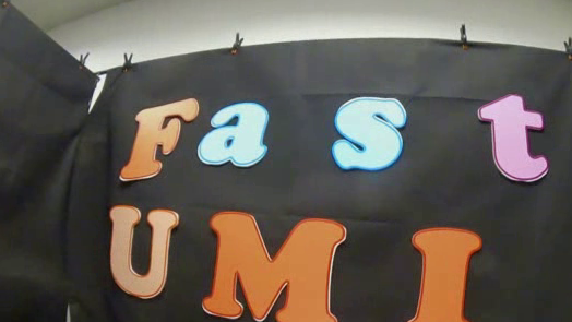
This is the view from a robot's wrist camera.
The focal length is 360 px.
- Looking at this photo, is pixel x=528, y=124 or pixel x=400, y=21 farther from where the picture was taken?
- I'd go with pixel x=400, y=21.
- How much larger is the depth of pixel x=133, y=126 than that of pixel x=570, y=279? A rough figure will do.
- About 54 cm.
- Range to pixel x=346, y=306? A rough figure will do.
- The camera is 64 cm from pixel x=346, y=306.
- does pixel x=440, y=73 sit further than 200 cm away from the lens
- no
- So how far away from us is pixel x=250, y=35 in this picture? A rough figure will do.
- 122 cm from the camera.
- Measure pixel x=400, y=21 to pixel x=250, y=35, straight line. A rough figure will do.
- Looks like 77 cm.
